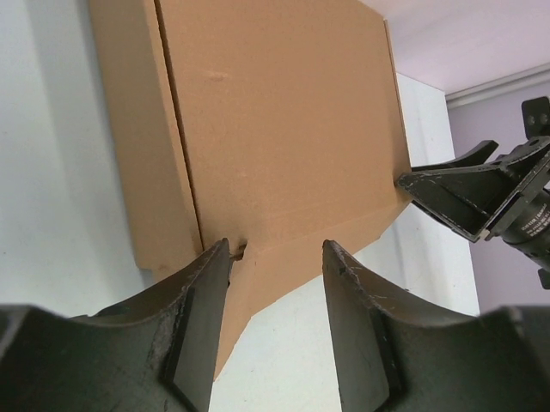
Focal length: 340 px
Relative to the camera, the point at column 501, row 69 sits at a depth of sixty centimetres.
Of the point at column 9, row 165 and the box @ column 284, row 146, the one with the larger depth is the box @ column 284, row 146.
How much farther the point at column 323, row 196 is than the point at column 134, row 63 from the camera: seven centimetres.
